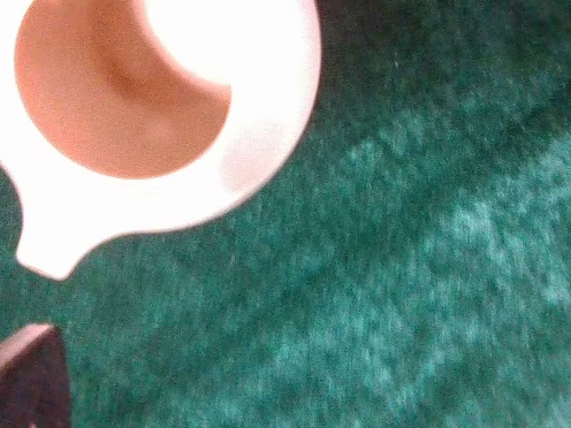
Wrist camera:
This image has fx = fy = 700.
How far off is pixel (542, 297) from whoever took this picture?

Approx. 24.9 cm

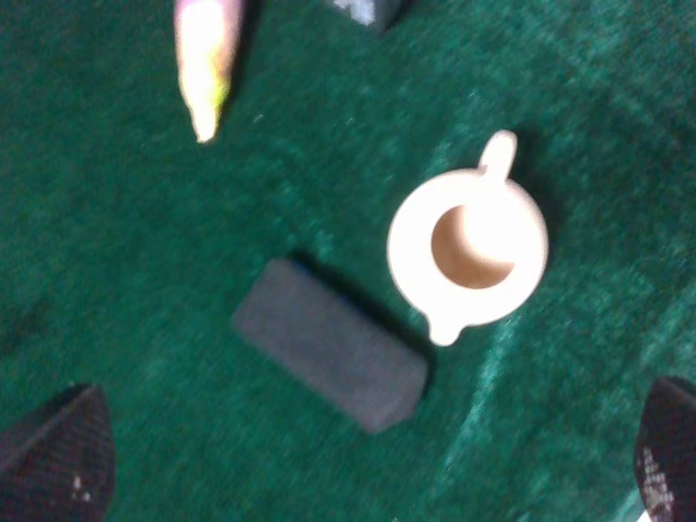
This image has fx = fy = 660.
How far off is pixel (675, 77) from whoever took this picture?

Approx. 41.0 cm

